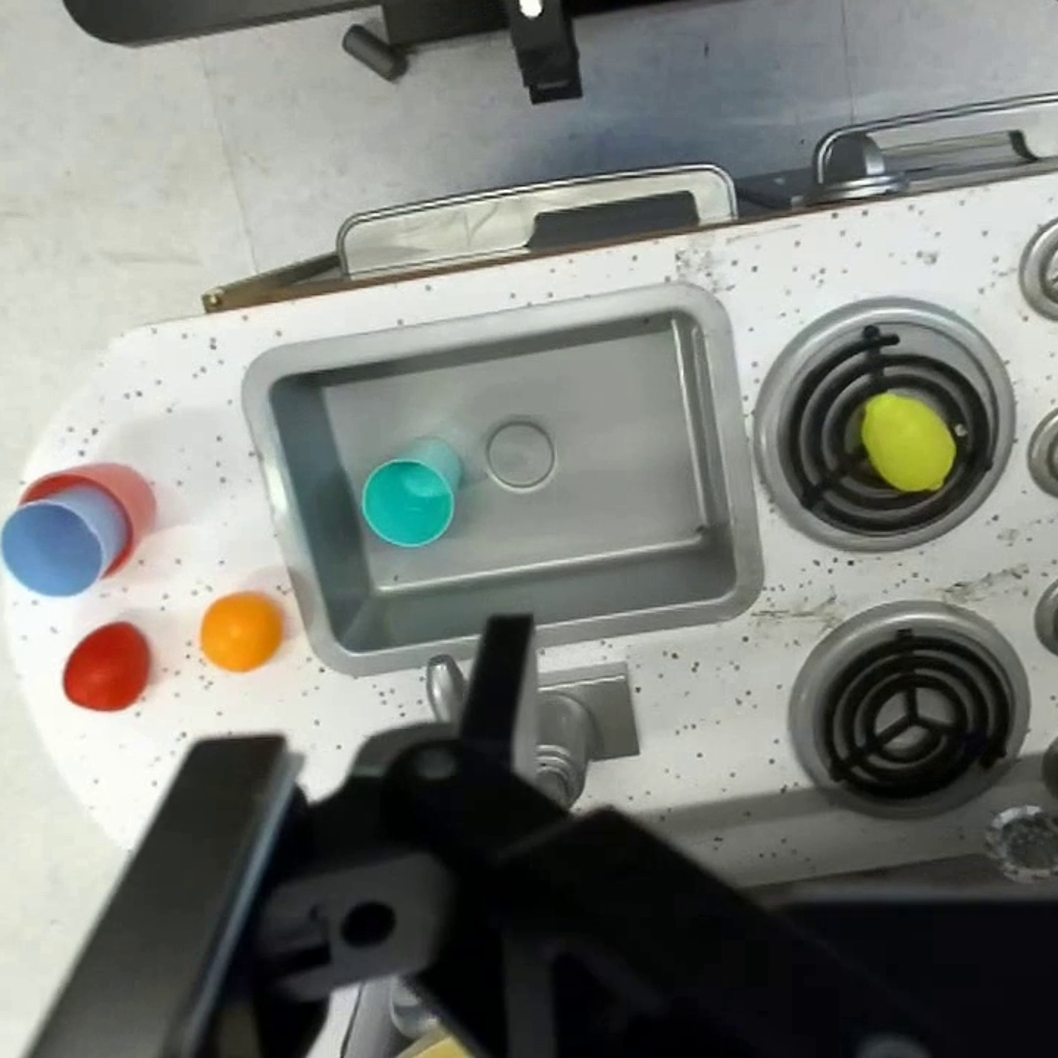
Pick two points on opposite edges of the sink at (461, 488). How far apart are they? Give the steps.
True size ~ 25.3 cm
Endpoints: (273, 519), (746, 443)
Size in pixels = sqrt((746 - 273)**2 + (519 - 443)**2) = 479 px
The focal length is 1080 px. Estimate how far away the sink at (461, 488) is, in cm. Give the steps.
Depth = focal length * true size / size in pixels = 1080 * 25.3 / 479 = 57.0 cm
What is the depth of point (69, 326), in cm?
108.8
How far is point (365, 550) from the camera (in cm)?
63.9
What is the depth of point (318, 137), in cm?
103.5
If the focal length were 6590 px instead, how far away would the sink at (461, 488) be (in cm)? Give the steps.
Depth = focal length * true size / size in pixels = 6590 * 25.3 / 479 = 348.1 cm
